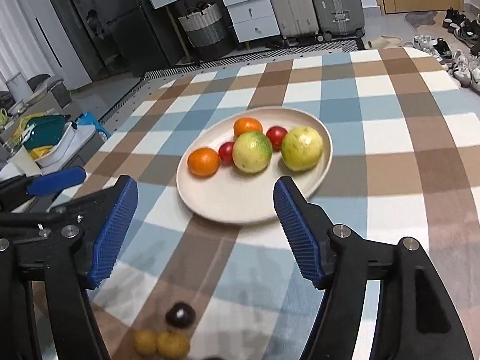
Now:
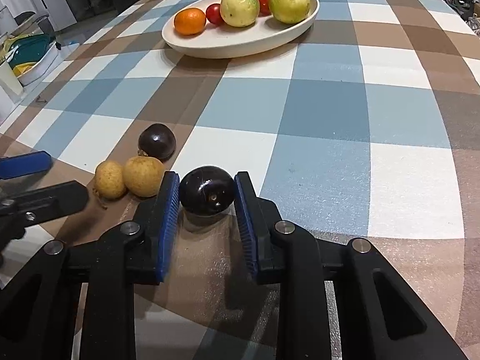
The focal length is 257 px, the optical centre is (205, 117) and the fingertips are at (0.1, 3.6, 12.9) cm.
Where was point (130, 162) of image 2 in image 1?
[162, 341]
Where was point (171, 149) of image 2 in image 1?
[192, 322]
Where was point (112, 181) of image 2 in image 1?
[147, 351]
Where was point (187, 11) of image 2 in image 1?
[200, 152]
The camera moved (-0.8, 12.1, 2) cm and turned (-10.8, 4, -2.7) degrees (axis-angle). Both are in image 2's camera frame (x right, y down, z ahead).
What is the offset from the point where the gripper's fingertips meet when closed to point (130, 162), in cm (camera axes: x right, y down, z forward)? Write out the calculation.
Same point in image 1: (162, 341)
Lens distortion: too large to triangulate
Depth ≈ 15.6 cm
Right of the camera ≈ -4.8 cm
Down from the camera ≈ 2.9 cm
From the fingertips = (right, down, depth) − fingertips = (-4.8, 2.9, 15.6) − (0.1, 3.6, 12.9) = (-4.9, -0.7, 2.7) cm
Is that point where the fingertips would close? no
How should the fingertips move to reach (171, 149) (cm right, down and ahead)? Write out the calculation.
Same point in image 1: (192, 322)
Lens distortion: too large to triangulate
Depth ≈ 18.0 cm
Right of the camera = (x − centre x) × depth ÷ focal length = (171 − 205) × 18.0 ÷ 257 = -2.4 cm
Down from the camera = (y − centre y) × depth ÷ focal length = (149 − 117) × 18.0 ÷ 257 = 2.2 cm
From the fingertips = (right, down, depth) − fingertips = (-2.4, 2.2, 18.0) − (0.1, 3.6, 12.9) = (-2.5, -1.4, 5.1) cm
Is that point where the fingertips would close? no
